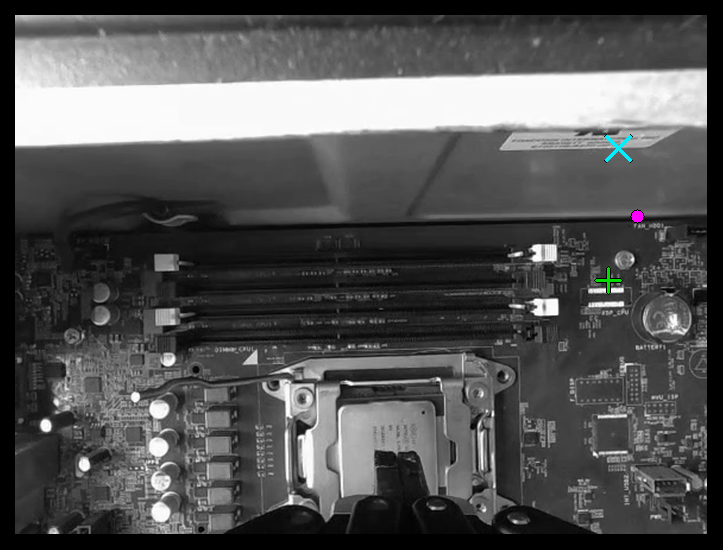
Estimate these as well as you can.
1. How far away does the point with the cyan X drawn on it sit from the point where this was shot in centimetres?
9 cm
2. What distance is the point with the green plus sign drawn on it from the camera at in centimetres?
19 cm
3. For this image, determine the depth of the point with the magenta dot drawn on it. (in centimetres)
18 cm
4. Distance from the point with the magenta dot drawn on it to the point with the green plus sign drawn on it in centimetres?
3 cm
